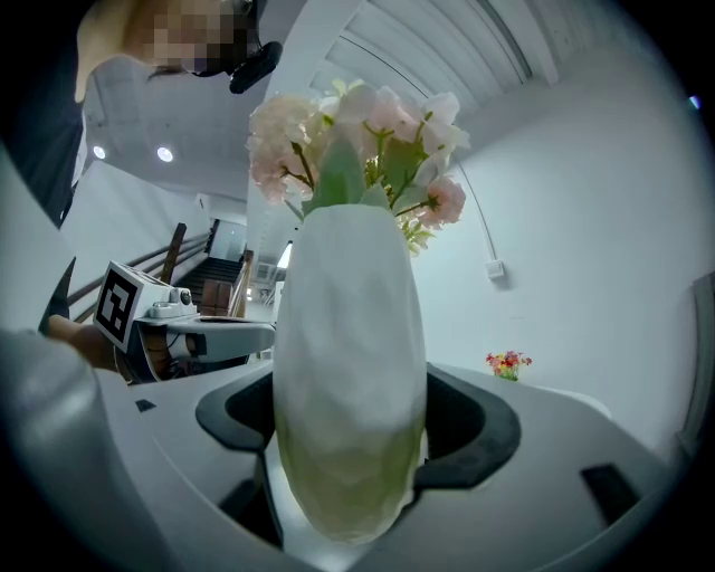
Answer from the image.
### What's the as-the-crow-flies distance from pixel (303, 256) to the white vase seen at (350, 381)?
5.6 centimetres

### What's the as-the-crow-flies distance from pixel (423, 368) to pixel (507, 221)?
103.3 centimetres

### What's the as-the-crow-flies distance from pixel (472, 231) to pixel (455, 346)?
68.5 centimetres

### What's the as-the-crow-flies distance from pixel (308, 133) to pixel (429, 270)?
115.3 centimetres

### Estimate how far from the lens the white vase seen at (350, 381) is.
6.1 centimetres

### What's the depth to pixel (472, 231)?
86.3 centimetres

